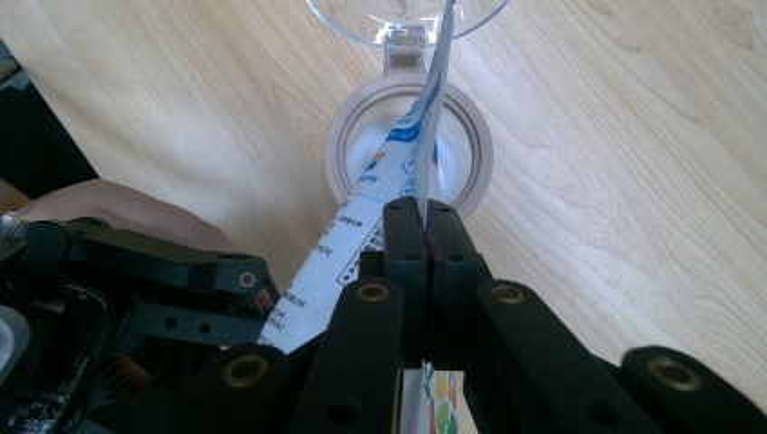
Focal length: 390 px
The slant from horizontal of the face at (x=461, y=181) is 40 deg.
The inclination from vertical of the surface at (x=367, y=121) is 54 deg.
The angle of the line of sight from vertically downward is 2 deg.
